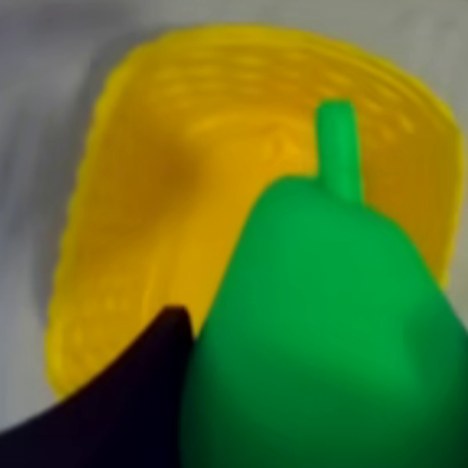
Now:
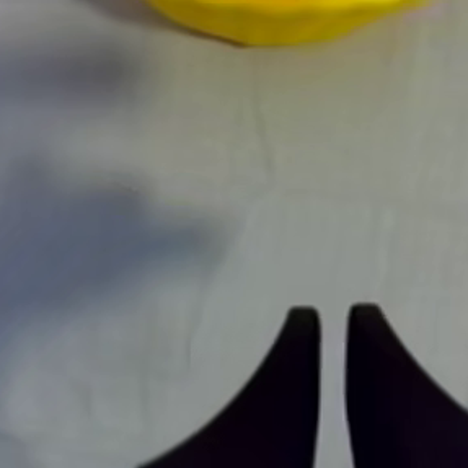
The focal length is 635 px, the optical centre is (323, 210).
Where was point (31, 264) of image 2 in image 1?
out of view
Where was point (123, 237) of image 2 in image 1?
out of view
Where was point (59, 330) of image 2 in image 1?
out of view
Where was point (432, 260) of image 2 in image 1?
out of view
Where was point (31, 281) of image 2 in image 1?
out of view
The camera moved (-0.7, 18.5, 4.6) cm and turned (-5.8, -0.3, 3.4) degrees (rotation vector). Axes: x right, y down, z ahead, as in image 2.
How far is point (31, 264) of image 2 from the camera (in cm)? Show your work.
Match in image 1: out of view, so can't triangulate
Depth by eye ~ 35.5 cm
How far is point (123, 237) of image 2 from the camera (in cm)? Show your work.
Match in image 1: out of view, so can't triangulate
Depth by eye ~ 36.2 cm
